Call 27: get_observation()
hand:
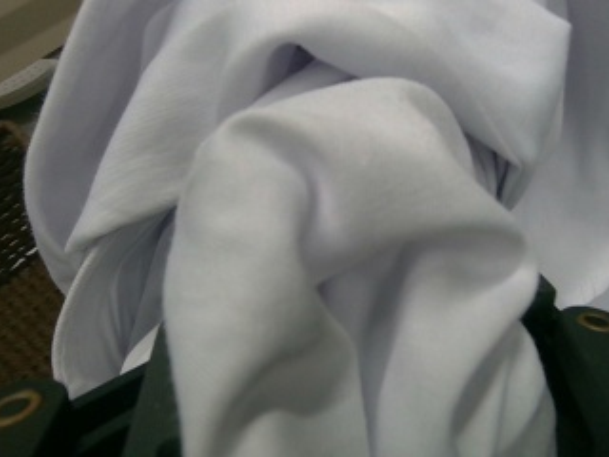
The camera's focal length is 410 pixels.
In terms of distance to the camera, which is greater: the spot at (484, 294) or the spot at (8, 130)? spot at (8, 130)
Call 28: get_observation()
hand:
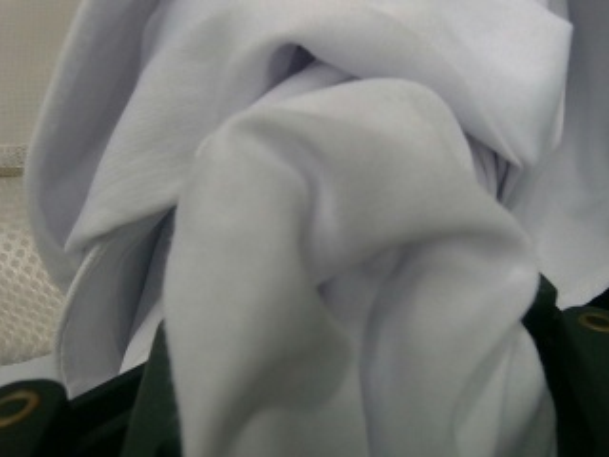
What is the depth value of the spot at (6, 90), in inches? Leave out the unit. 10
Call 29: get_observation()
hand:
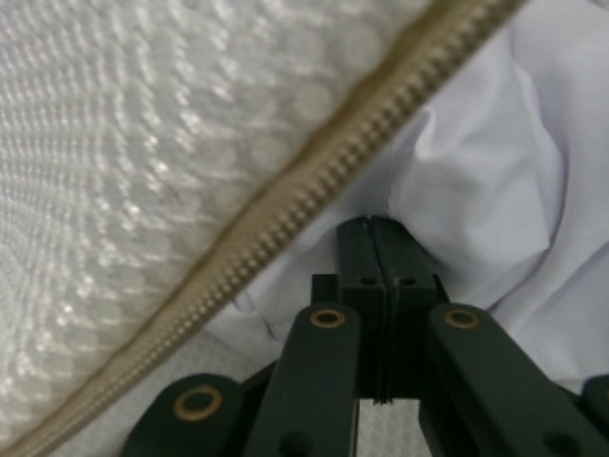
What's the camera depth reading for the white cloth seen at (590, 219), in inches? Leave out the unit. 4
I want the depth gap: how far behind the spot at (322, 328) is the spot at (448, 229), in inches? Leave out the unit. 1
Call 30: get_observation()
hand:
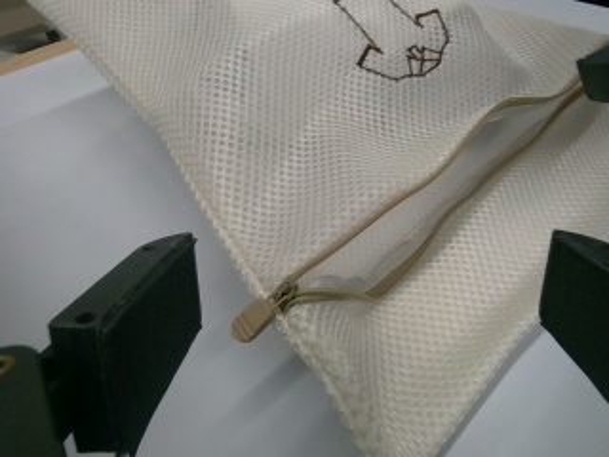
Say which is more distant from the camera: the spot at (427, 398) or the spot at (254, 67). spot at (254, 67)
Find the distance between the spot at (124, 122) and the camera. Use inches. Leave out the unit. 12
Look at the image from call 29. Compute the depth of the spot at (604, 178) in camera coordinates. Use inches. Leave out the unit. 4
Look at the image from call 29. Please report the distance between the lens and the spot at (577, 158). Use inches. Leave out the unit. 4
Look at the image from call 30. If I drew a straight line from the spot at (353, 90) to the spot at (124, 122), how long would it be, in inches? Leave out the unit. 7
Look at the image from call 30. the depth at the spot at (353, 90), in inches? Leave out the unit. 8
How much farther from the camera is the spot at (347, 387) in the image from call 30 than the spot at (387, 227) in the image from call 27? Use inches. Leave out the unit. 3
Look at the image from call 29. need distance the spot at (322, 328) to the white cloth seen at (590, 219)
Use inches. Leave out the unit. 3
